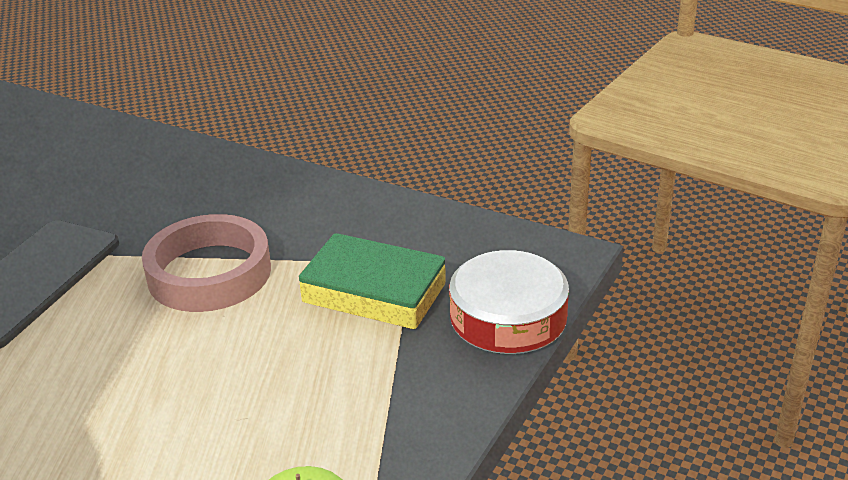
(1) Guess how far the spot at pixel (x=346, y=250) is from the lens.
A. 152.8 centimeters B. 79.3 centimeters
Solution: B
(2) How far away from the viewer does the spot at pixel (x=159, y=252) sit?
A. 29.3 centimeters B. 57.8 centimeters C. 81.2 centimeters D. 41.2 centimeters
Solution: C
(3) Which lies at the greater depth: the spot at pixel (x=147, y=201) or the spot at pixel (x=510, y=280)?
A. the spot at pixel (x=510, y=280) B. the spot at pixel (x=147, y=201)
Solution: B
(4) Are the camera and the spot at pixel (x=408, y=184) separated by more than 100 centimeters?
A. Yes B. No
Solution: A
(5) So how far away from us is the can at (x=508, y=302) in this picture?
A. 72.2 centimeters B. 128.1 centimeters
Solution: A
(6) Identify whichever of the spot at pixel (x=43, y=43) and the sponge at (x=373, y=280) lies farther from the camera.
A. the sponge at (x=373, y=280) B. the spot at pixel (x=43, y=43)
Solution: B
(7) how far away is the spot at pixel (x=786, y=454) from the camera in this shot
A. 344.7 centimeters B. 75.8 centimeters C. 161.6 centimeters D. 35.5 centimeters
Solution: C
